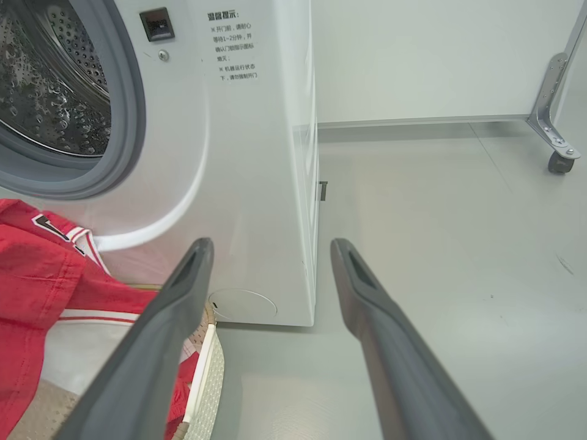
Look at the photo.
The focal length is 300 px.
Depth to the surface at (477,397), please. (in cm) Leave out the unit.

41.8

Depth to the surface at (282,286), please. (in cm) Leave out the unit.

41.7

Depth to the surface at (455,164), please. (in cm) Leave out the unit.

84.6

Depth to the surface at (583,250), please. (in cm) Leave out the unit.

59.8

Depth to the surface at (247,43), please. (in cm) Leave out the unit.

22.2

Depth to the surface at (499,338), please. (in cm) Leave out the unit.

48.3

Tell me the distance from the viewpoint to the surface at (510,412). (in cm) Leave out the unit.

40.2

